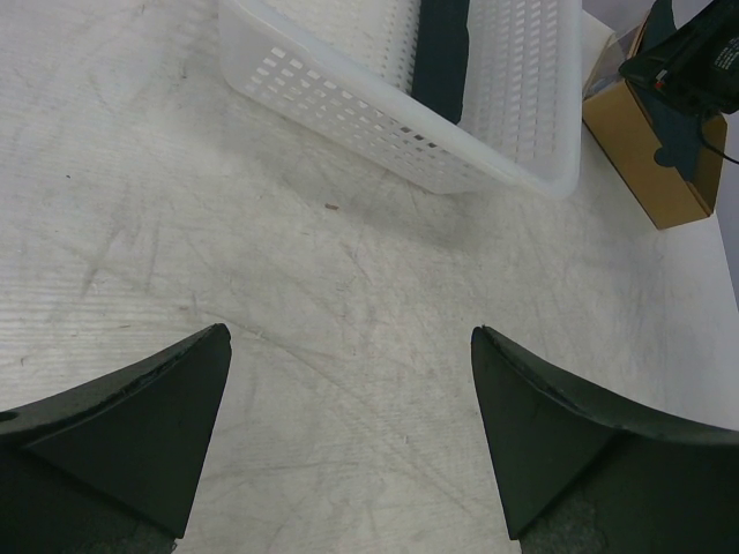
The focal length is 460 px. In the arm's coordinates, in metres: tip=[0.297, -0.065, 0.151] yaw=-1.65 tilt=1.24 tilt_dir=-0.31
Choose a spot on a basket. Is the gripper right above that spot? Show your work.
Basket: pixel (329, 62)
Where the gripper would land: (229, 367)
Gap right in the image ≈ 0.002 m
Gap up in the image ≈ 0.135 m
Image right, in the arm's axes = (cos(yaw), sin(yaw)) = (cos(-1.65), sin(-1.65)) = (-0.079, -0.997)
Image up, in the arm's axes = (-sin(yaw), cos(yaw)) = (0.997, -0.079)
Move = gap right × image right + gap up × image up = 0.002 × (-0.079, -0.997) + 0.135 × (0.997, -0.079) = (0.134, -0.013) m
Goal = tip + move = (0.297, -0.065) + (0.134, -0.013) = (0.431, -0.078) m
Length of the move = √(0.134² + (-0.013)²) = 0.135 m
Lined up (within 0.02 m)? 0.135 ≥ 0.02, so no
